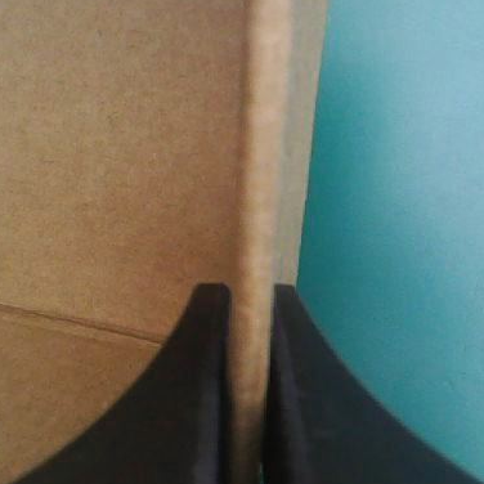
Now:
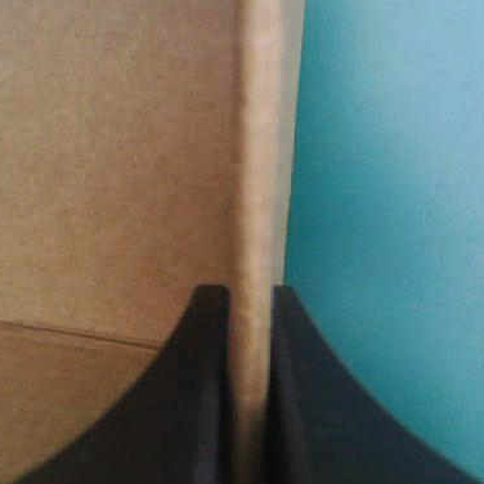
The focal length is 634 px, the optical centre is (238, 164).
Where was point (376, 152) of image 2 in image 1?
[418, 254]
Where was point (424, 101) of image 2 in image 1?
[463, 207]
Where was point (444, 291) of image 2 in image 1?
out of view
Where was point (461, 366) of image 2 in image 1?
out of view
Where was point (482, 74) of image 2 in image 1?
out of view
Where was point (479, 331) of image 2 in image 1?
out of view
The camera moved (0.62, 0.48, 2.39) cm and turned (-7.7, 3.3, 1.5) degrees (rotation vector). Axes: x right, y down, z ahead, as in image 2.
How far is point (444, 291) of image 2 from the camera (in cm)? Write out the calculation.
Same point in image 1: out of view, so can't triangulate
Depth by eye ~ 25.6 cm
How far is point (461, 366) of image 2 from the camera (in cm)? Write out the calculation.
Same point in image 1: out of view, so can't triangulate
Depth by eye ~ 25.5 cm
